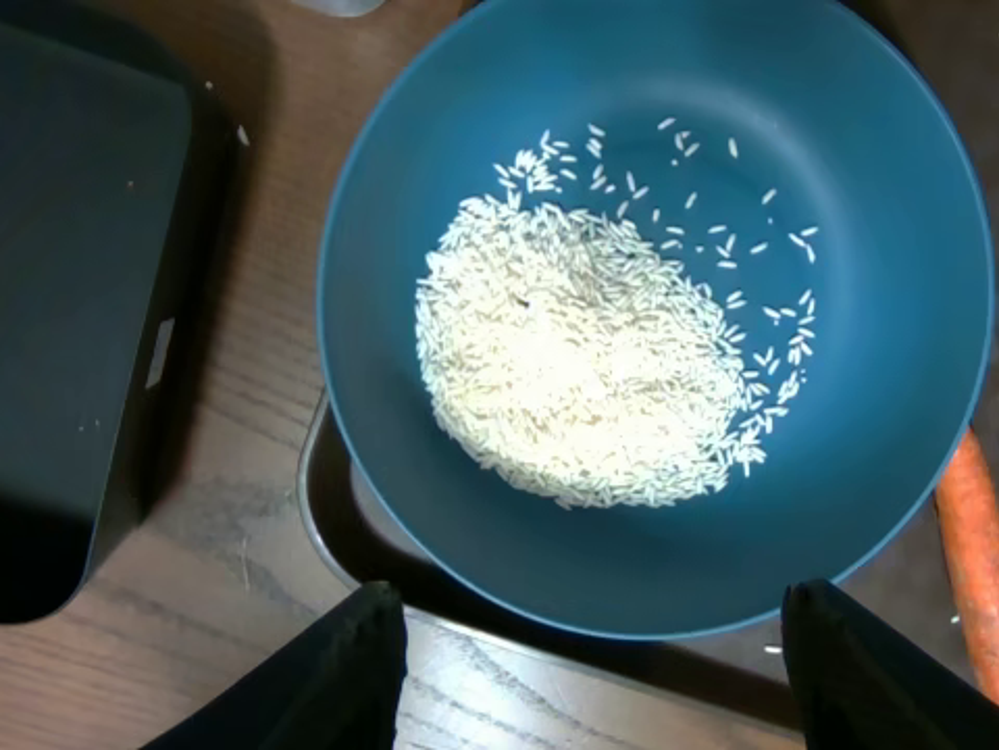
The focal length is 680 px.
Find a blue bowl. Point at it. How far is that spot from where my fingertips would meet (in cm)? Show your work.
Where the fingertips would meet: at (589, 615), depth ≈ 9.5 cm
Blue bowl: at (773, 73), depth ≈ 21.6 cm
Forward = object depth - fingertip depth = 21.6 - 9.5 = 12.1 cm
Right of the fingertips ≈ 5.8 cm
Down from the fingertips ≈ -13.1 cm
Total distance = sqrt(forward^2 + right^2 + down^2) = sqrt(12.1^2 + 5.8^2 + (-13.1)^2) = 18.8 cm
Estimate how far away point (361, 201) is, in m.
0.196
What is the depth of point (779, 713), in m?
0.277
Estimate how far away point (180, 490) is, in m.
0.247
